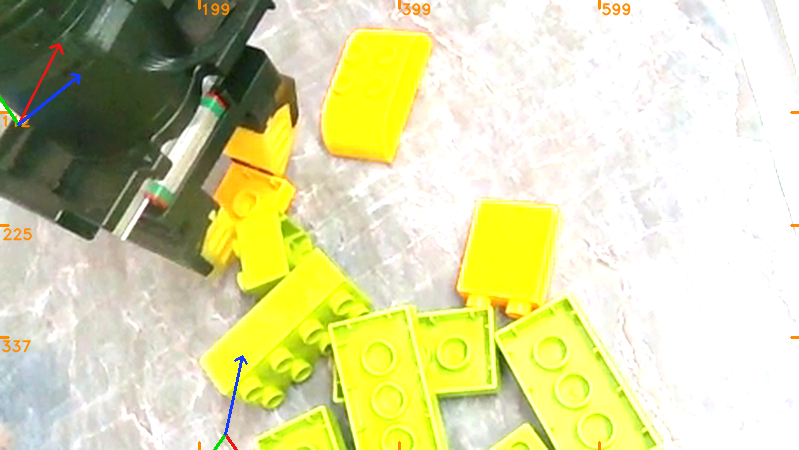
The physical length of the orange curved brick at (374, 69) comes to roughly 6.0 centimetres.
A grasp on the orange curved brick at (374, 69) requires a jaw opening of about 3.7 centimetres.
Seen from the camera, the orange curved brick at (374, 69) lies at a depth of 30.4 centimetres.
